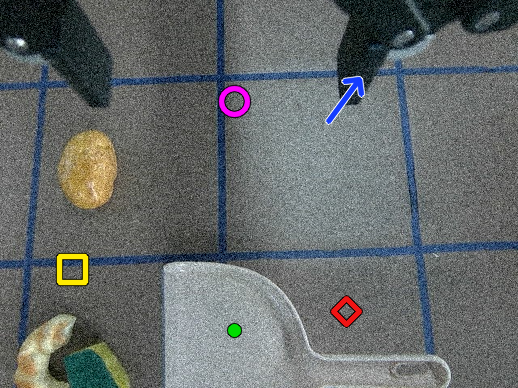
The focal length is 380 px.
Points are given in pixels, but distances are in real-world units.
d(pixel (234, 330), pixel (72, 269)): 21.0 centimetres.
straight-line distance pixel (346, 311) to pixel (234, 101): 29.8 centimetres.
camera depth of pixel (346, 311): 44.7 centimetres.
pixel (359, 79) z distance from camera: 12.0 centimetres.
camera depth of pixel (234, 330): 44.4 centimetres.
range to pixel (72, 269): 46.1 centimetres.
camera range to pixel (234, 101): 50.0 centimetres.
